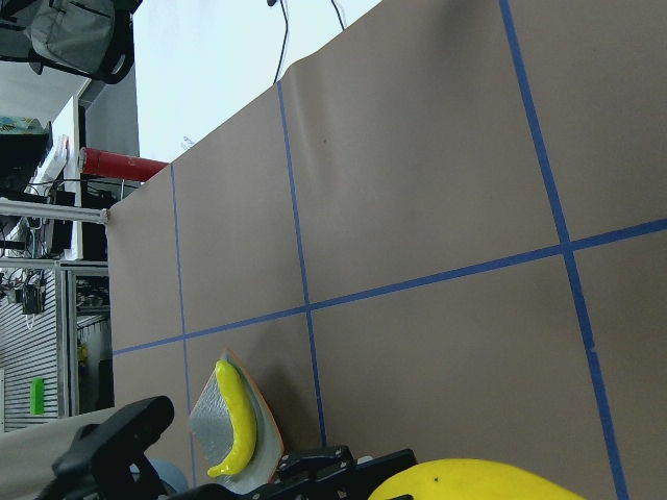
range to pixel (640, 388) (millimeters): 440
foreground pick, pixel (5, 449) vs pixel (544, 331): pixel (544, 331)
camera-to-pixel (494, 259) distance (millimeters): 546
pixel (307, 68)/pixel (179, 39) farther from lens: pixel (179, 39)
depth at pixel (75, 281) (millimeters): 1871
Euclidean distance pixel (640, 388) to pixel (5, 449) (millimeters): 1376
